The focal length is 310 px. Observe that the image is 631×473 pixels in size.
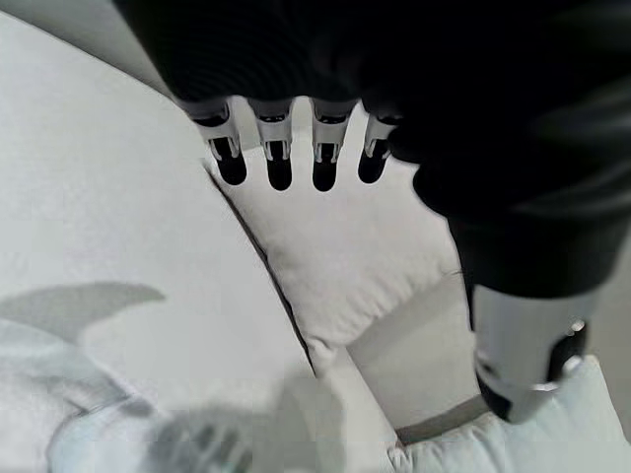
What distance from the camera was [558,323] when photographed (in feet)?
0.24

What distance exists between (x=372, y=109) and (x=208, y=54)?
41 millimetres

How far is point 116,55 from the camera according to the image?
17.16 inches

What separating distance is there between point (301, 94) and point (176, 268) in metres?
0.25

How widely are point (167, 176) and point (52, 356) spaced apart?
23.6 cm

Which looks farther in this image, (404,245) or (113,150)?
(404,245)

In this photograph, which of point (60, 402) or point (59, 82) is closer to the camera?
point (60, 402)

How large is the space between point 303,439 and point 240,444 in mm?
95

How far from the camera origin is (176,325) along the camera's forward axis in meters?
0.25

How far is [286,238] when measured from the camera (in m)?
0.45

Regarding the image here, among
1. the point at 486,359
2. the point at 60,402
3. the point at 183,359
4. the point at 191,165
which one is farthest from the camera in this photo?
the point at 191,165

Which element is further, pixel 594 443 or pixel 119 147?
pixel 594 443

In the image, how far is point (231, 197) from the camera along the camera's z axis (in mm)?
483

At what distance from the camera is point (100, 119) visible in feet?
1.04

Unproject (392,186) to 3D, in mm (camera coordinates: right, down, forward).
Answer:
(104, -100, 457)

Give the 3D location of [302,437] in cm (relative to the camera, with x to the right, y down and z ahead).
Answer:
(-2.0, 18.1, 30.6)

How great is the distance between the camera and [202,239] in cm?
34.8

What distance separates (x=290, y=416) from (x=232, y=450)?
9.5 centimetres

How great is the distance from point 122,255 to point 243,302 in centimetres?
13.6

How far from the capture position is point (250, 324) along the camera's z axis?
0.34 meters

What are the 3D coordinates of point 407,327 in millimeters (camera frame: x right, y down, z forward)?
(144, 125, 523)

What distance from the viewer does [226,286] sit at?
13.39 inches

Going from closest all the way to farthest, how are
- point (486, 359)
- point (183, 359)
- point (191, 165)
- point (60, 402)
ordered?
point (486, 359) → point (60, 402) → point (183, 359) → point (191, 165)
